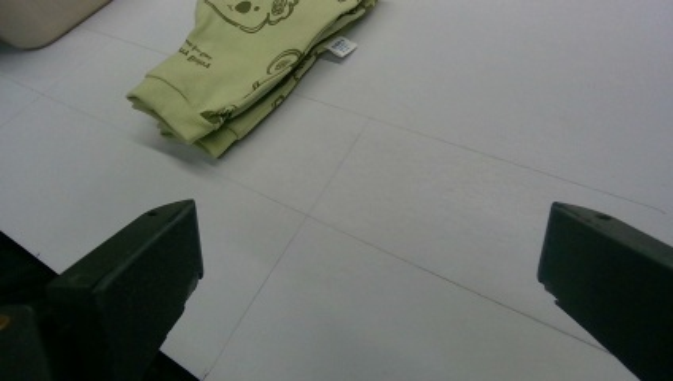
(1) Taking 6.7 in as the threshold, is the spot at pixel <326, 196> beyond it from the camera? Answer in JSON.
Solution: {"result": true}
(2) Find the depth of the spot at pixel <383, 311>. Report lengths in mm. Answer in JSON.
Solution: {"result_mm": 189}
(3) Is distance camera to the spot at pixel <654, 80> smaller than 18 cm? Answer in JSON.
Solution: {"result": false}
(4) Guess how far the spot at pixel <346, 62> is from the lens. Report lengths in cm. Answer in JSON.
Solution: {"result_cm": 29.9}
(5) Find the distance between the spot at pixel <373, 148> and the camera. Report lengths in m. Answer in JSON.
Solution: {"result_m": 0.248}
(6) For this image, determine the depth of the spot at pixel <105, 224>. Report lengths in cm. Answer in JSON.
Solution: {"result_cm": 24.1}
